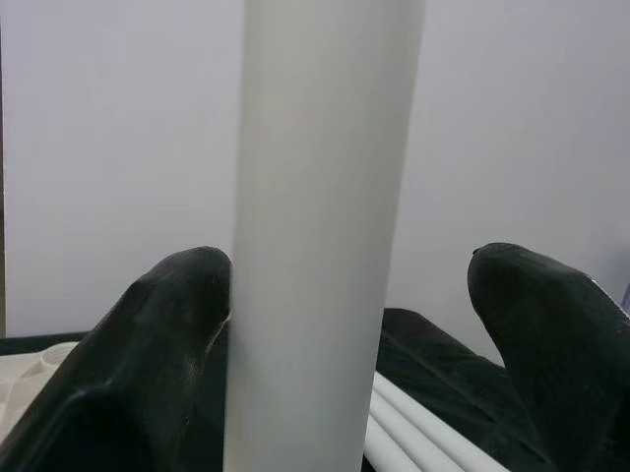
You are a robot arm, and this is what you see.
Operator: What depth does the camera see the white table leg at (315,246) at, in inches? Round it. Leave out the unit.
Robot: 3
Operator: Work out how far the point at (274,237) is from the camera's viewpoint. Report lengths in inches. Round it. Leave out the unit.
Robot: 3
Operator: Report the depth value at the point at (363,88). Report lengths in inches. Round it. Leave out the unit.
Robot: 3
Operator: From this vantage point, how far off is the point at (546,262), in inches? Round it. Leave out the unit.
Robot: 3
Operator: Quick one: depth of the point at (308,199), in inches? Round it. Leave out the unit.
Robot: 3
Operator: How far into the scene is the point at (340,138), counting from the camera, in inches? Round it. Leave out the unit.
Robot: 3
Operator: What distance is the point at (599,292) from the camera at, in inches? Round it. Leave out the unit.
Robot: 3
